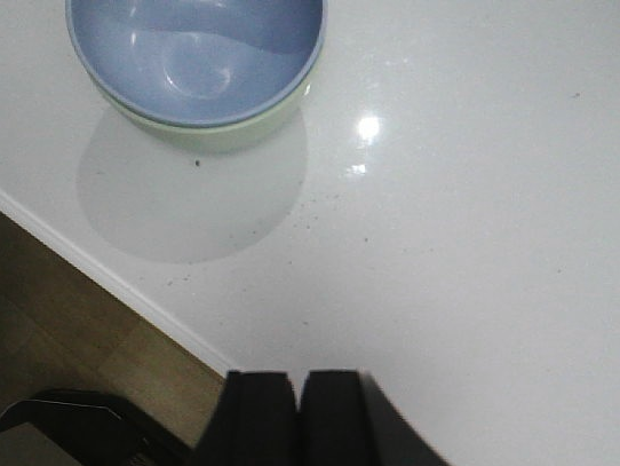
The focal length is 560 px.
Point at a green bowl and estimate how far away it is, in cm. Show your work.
Location: (225, 128)
Edges: (89, 74), (308, 74)
Size in pixels = 308 − 89 = 219 px
Actual size ≈ 11.3 cm
Depth = focal length × actual size / size in pixels = 560 × 11.3 / 219 = 28.9 cm
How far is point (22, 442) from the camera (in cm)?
81.2
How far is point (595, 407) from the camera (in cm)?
29.8
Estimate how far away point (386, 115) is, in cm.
35.9
